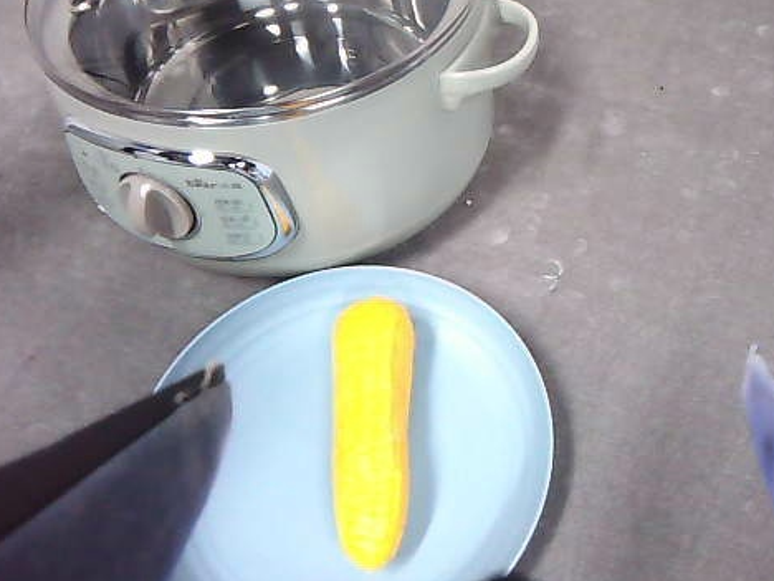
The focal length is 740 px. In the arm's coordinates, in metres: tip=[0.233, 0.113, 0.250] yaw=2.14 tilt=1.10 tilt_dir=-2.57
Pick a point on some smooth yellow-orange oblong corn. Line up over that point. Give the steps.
Smooth yellow-orange oblong corn: pixel (372, 432)
Going straight down, the gripper lands: below the picture
Error right in the picture: about -0.052 m
Error up in the picture: about 0.090 m
Picture right, in the arm's axes = (cos(yaw), sin(yaw)) = (cos(2.14), sin(2.14)) = (-0.539, 0.842)
Picture up, in the arm's axes = (-sin(yaw), cos(yaw)) = (-0.842, -0.539)
Move = error right * picture right + error up * picture up = -0.052 * (-0.539, 0.842) + 0.090 * (-0.842, -0.539) = (-0.048, -0.092) m
Target = tip + move = (0.233, 0.113) + (-0.048, -0.092) = (0.185, 0.021) m
Distance to move = sqrt((-0.048)^2 + (-0.092)^2) = 0.104 m
Lined up before moving (within 0.02 m)? 0.104 >= 0.02, so no
